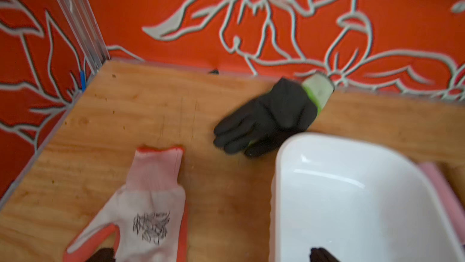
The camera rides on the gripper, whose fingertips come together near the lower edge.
After a 2.1 inches push forward along its pointing axis, is the end effector still shy of the orange-and-white glove at column 148, row 218? Write 1 for yes and 0 for no. 1
Would you say the orange-and-white glove at column 148, row 218 is left or right of the gripper? left
